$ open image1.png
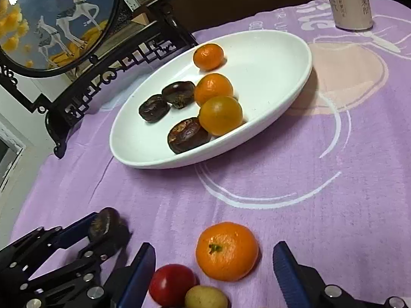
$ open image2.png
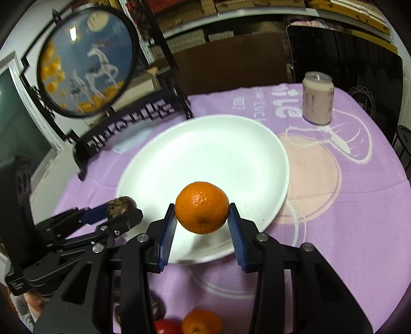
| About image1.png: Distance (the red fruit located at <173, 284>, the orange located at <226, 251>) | 1.7 inches |
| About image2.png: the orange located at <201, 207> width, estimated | 1.6 inches |
